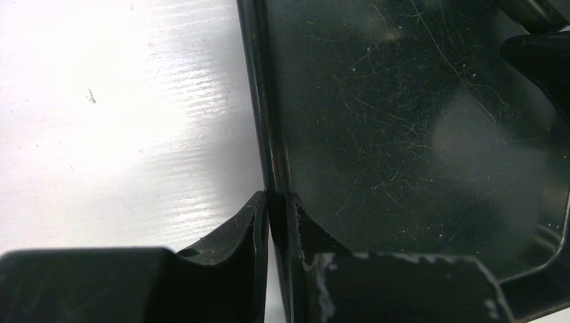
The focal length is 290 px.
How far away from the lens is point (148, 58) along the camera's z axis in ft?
0.49

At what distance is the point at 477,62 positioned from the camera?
17.3 cm

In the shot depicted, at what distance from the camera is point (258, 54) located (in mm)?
150

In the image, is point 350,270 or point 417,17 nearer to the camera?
point 350,270

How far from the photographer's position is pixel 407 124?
0.18 meters

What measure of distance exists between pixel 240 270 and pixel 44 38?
0.16 metres

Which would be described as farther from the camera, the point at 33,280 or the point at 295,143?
the point at 295,143

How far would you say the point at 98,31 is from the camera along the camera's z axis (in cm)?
14.3

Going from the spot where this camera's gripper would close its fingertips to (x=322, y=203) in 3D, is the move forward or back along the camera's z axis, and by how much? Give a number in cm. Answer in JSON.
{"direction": "forward", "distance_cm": 3.1}

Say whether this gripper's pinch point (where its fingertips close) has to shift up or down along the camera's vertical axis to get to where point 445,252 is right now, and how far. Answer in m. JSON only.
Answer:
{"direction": "down", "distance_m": 0.045}

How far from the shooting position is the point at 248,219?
10.2 centimetres

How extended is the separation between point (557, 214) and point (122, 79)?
0.30 m

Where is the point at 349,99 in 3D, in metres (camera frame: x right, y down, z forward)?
(0.035, -0.037, 0.166)

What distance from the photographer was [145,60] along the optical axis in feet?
0.49

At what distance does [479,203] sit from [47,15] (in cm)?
27.4

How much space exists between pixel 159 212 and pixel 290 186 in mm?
79

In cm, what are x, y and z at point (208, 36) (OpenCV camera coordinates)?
(-4.2, -6.7, 15.1)

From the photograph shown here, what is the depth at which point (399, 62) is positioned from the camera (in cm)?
16.5

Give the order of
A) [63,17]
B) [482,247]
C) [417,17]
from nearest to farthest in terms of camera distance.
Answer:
[63,17] → [417,17] → [482,247]

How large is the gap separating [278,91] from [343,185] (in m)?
0.07

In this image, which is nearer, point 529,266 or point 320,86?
point 320,86

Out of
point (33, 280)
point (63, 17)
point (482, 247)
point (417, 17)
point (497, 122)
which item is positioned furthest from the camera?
point (482, 247)

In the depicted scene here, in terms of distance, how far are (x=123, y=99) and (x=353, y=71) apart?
0.12 m

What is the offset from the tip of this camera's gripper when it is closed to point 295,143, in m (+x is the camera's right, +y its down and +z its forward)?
(0.008, -0.029, 0.018)

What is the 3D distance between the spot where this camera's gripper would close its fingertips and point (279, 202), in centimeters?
1.0

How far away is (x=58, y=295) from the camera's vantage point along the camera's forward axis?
1.20 inches

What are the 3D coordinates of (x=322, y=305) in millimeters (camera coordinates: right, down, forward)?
(4, 17, 35)
